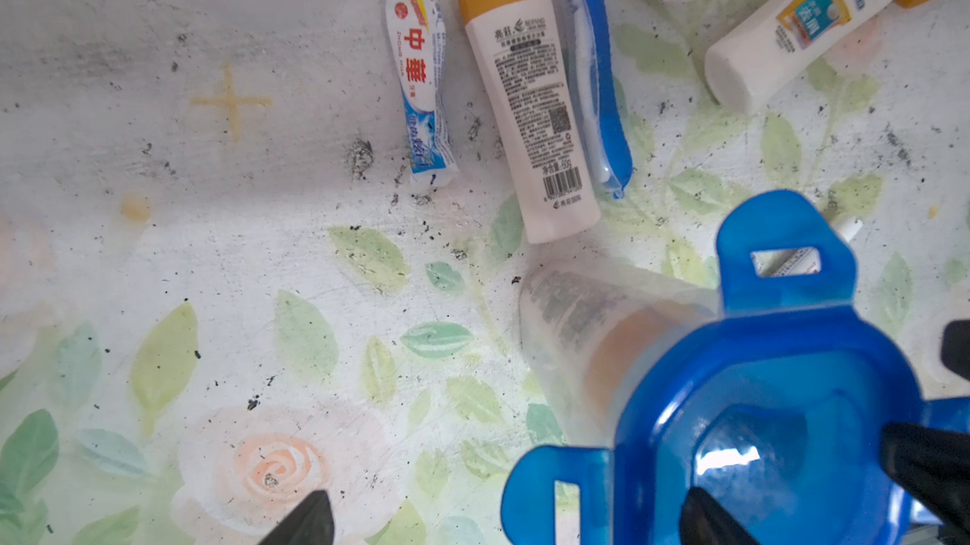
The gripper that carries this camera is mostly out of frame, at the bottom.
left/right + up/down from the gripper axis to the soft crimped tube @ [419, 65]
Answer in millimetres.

41 millimetres to the left, 82 millimetres up

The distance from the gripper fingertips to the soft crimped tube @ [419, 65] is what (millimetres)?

around 172 millimetres

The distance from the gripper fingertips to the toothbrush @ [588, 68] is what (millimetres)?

around 187 millimetres

